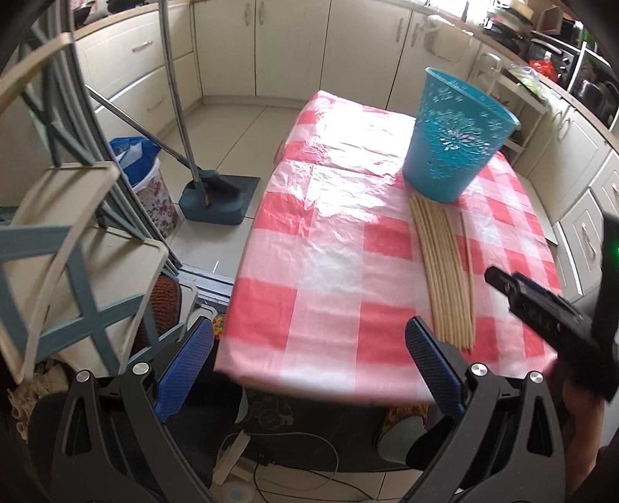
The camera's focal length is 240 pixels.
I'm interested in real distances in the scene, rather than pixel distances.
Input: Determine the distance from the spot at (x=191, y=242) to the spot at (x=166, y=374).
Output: 74.8 cm.
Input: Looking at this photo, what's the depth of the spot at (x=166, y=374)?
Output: 6.5 cm.
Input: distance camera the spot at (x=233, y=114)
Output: 118.1 cm.
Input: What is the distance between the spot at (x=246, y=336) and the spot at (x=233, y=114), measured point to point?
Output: 138.3 cm.
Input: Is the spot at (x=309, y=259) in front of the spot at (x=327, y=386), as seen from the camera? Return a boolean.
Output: False
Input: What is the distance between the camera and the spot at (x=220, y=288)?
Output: 61.4 cm.
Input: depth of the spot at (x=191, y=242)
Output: 72.7 cm.
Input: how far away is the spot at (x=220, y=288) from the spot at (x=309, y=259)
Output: 46.7 cm.
